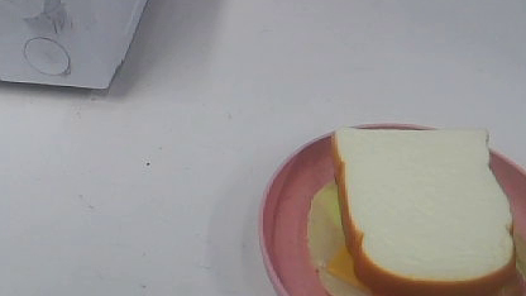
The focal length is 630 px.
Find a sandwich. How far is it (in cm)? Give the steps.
Pixel: (411, 234)
Opposite edges: (309, 242), (512, 227)
Size in the image = √((512 − 309)² + (242 − 227)²) = 204 px
True size ≈ 12.8 cm
Distance from the camera = focal length × true size / size in the image = 630 × 12.8 / 204 = 39.5 cm
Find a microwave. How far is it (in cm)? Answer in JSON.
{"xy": [34, 3], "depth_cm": 44.7}
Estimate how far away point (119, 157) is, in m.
0.498
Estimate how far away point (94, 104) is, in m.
0.537
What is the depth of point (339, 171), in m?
0.428
